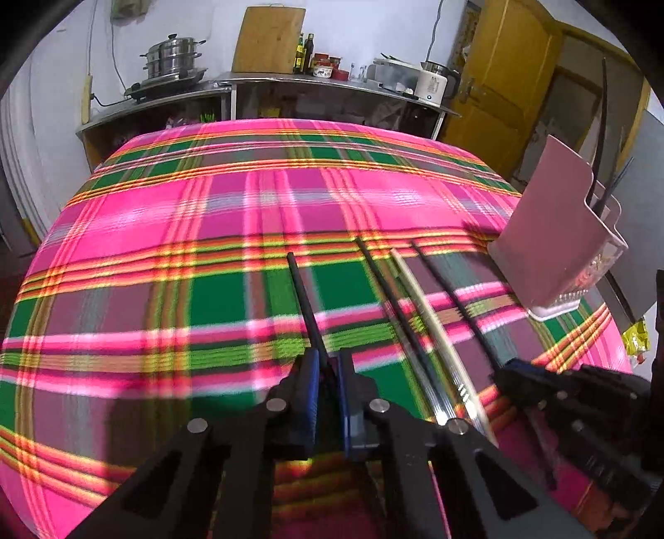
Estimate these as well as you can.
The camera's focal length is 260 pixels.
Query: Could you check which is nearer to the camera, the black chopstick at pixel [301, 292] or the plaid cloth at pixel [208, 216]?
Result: black chopstick
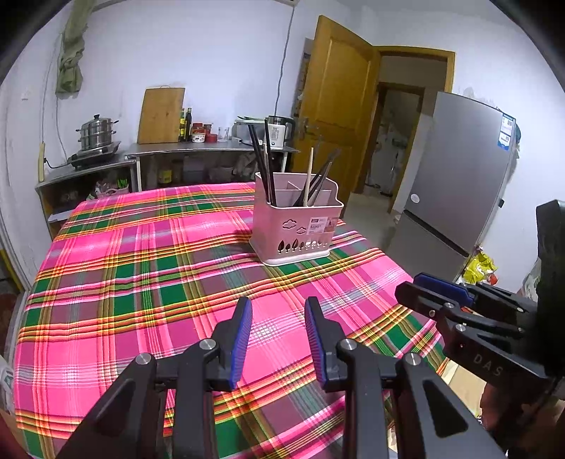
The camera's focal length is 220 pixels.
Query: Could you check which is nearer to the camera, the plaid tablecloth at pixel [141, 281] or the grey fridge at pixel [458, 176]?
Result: plaid tablecloth
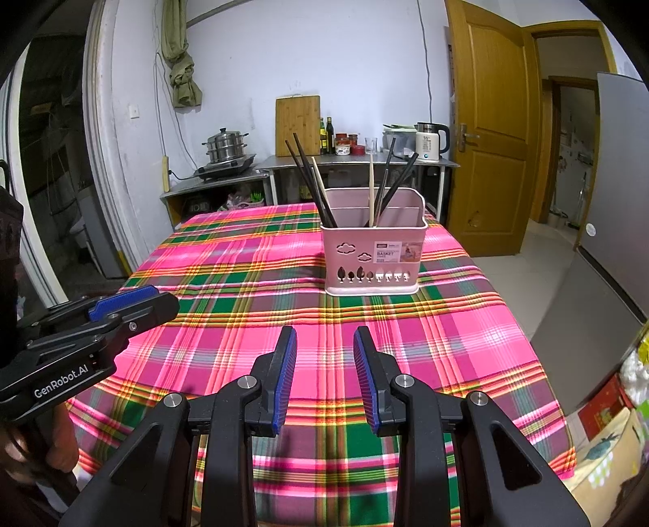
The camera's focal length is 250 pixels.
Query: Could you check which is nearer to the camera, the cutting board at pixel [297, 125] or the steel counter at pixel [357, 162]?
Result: steel counter
